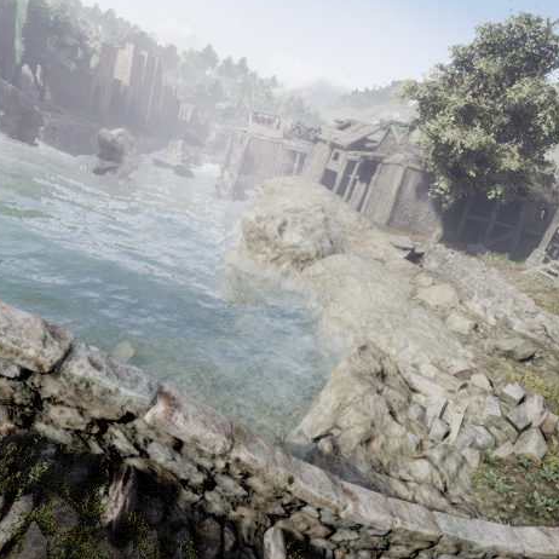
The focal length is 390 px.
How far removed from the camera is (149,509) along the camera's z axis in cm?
310

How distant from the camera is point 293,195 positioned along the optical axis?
27792 millimetres

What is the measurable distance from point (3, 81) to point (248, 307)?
33163mm

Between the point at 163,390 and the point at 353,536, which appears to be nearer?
the point at 163,390

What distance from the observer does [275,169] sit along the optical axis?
191 feet

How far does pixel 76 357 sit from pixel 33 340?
285mm

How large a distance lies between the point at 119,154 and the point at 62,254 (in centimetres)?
2373

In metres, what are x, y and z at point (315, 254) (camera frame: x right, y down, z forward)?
(1.57, -1.08, 16.27)

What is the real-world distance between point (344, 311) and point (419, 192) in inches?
810

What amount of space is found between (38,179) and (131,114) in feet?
180

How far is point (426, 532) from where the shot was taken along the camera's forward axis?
4217mm

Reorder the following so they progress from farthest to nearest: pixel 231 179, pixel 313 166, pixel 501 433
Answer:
pixel 231 179, pixel 313 166, pixel 501 433

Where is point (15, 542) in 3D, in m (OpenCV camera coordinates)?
(-1.49, 1.49, 2.42)

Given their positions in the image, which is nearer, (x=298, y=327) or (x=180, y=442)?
(x=180, y=442)

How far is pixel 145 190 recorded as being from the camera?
31579 millimetres

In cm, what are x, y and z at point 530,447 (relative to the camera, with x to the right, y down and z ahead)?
(494, 328, 737)

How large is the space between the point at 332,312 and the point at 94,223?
13.7m

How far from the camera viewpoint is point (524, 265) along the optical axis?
22111 millimetres

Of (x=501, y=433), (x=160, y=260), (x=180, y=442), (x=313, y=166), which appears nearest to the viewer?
(x=180, y=442)

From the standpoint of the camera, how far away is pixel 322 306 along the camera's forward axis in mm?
13622

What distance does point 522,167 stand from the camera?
18.3 meters

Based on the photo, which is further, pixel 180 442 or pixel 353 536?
pixel 353 536

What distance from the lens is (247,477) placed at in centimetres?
347
